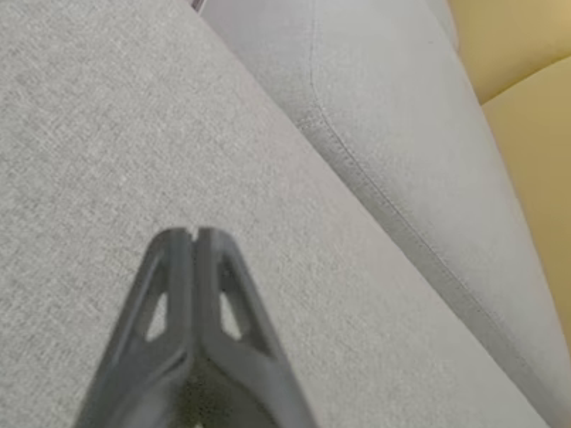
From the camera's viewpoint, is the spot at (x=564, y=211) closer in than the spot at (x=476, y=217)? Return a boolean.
false
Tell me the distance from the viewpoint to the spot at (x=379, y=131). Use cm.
68.5 cm
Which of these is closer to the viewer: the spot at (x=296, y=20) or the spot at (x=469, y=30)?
the spot at (x=296, y=20)
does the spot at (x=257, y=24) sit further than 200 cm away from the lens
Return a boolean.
false
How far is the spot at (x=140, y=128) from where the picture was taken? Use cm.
25.8 cm
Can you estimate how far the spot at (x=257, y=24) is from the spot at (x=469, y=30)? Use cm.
139.9 cm
